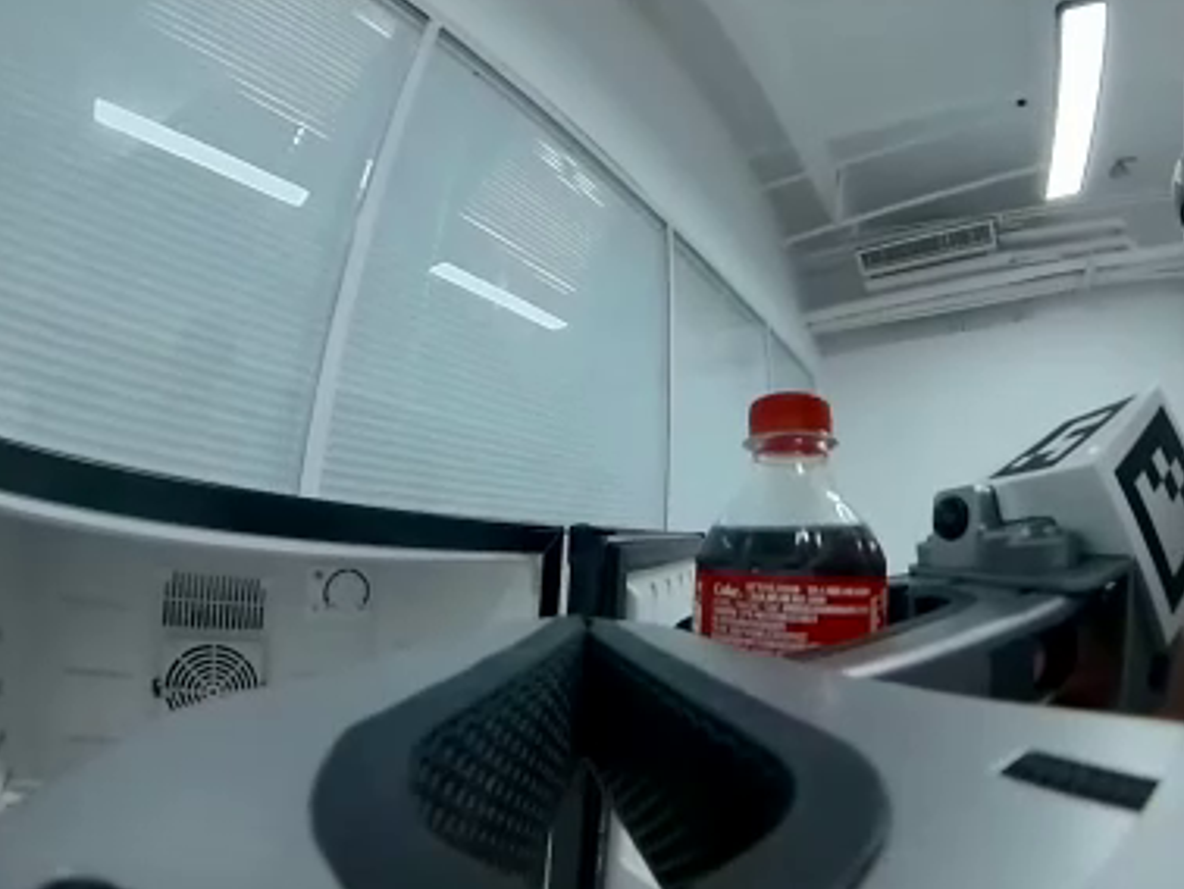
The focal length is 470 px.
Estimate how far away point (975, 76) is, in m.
1.653
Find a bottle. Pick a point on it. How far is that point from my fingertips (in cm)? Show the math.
Where the fingertips would meet: at (617, 621), depth ≈ 11.0 cm
Bottle: at (794, 549), depth ≈ 13.1 cm
Forward = object depth - fingertip depth = 13.1 - 11.0 = 2.1 cm
Right of the fingertips ≈ 5.4 cm
Down from the fingertips ≈ -1.0 cm
Distance = √(forward² + right² + down²) = √(2.1² + 5.4² + (-1.0)²) = 5.9 cm
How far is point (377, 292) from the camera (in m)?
0.811
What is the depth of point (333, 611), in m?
0.405
